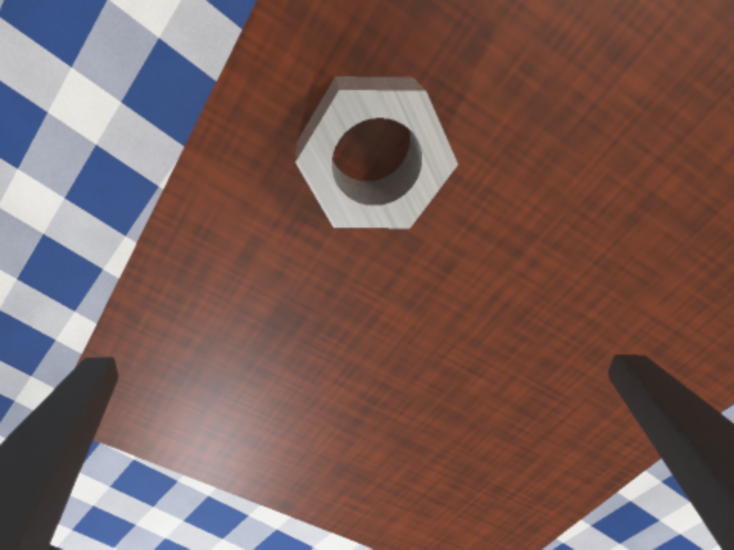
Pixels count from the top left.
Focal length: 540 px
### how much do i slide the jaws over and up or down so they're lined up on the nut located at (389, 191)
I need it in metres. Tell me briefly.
That's 0.014m right and 0.006m up.

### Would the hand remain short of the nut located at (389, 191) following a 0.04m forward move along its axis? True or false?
True.

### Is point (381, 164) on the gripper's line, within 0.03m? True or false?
True.

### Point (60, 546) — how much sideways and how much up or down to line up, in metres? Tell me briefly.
0.130m left and 0.181m down, roughly.

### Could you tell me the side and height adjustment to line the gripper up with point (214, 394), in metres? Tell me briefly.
Shift it 0.047m left and 0.085m down.

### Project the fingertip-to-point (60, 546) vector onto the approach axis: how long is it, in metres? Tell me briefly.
0.078m along the approach axis.

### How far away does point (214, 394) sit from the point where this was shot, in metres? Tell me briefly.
Point (214, 394) sits about 0.216m away.

